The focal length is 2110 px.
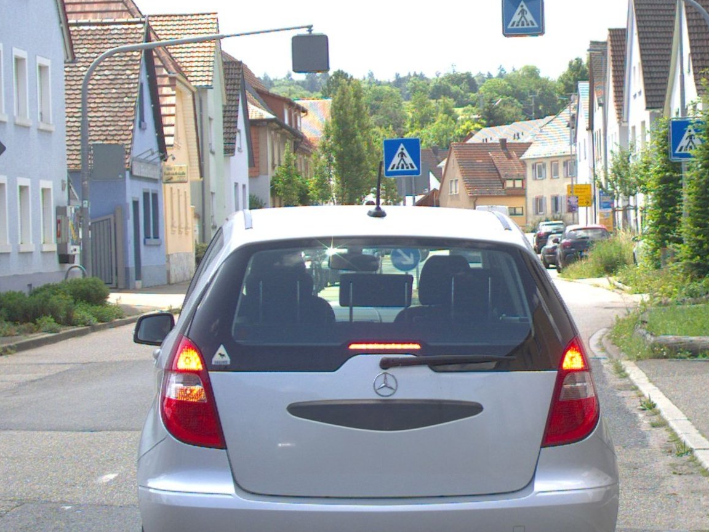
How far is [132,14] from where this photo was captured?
62.1 meters

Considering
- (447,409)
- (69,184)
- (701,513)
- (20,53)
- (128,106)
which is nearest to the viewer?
(447,409)

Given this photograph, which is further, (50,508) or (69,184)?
(69,184)

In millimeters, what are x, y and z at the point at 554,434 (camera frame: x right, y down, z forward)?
(705, 589, 7400)

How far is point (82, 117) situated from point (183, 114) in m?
13.5

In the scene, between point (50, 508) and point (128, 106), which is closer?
point (50, 508)

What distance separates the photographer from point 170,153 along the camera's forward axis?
56759 millimetres

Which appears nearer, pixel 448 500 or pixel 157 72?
pixel 448 500

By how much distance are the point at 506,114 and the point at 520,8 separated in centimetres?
212

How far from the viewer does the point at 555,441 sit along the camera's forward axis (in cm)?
736

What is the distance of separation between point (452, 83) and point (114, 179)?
14.2 m

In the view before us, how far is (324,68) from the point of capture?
46928 millimetres

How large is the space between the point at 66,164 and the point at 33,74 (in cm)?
320

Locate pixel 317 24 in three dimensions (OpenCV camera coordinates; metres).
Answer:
(-0.83, -5.32, 47.00)

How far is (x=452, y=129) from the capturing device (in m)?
41.2

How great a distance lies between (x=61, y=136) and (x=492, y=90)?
928cm

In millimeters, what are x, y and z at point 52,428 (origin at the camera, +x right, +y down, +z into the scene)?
(-2305, 1232, 16177)

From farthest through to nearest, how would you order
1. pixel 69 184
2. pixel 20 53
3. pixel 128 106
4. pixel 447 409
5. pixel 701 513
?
pixel 128 106, pixel 69 184, pixel 20 53, pixel 701 513, pixel 447 409

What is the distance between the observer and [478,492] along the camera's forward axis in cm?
739

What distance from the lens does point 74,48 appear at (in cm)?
4532

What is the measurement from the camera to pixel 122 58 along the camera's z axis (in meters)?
46.3

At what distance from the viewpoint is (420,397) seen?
735 cm

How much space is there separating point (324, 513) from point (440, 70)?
34.0 m
